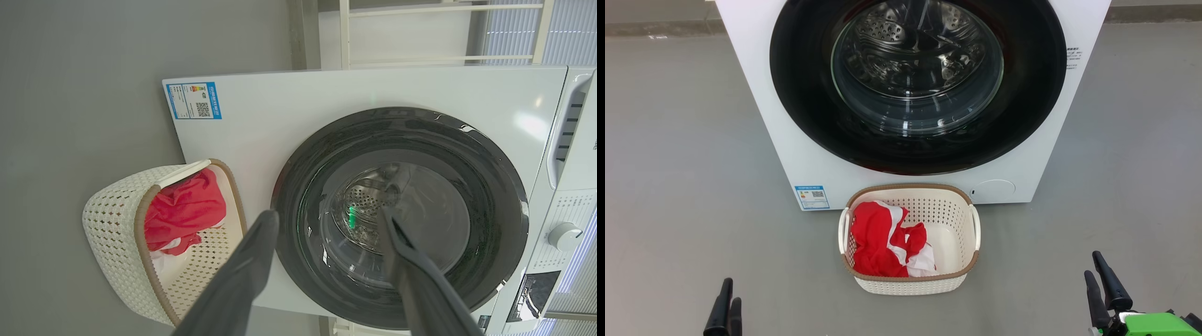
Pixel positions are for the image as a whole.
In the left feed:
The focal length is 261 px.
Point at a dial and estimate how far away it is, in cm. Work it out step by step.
Position in the image: (565, 236)
Endpoints: (553, 228), (576, 244)
Span in the image = √((576 − 553)² + (244 − 228)²) = 28 px
Physical span ≈ 5.0 cm
Distance from the camera = focal length × physical span / span in the image = 261 × 5.0 / 28 = 46.6 cm
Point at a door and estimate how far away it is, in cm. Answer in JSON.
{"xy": [493, 197], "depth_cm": 40.7}
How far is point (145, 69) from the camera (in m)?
0.44
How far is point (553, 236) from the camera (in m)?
0.45
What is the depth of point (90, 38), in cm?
35.1
